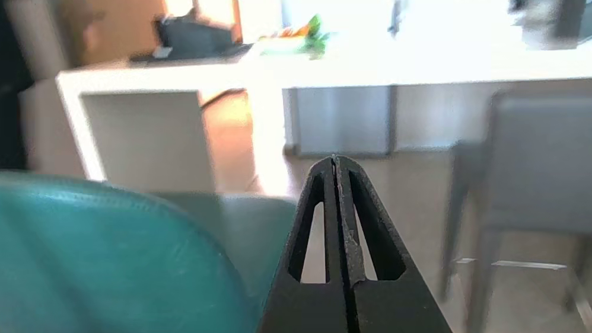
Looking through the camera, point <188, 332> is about 407mm away.
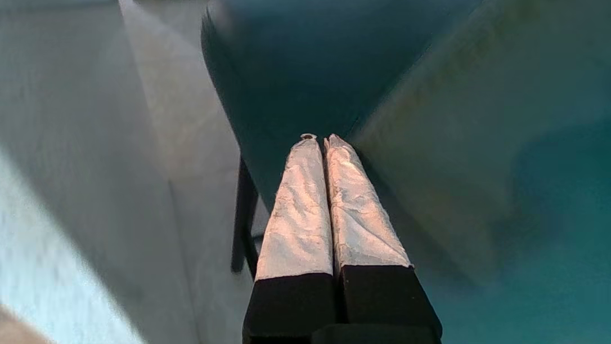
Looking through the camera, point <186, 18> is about 1595mm away.
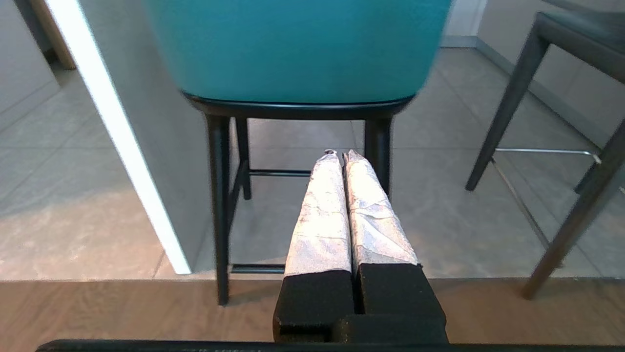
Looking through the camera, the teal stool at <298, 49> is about 357mm away.
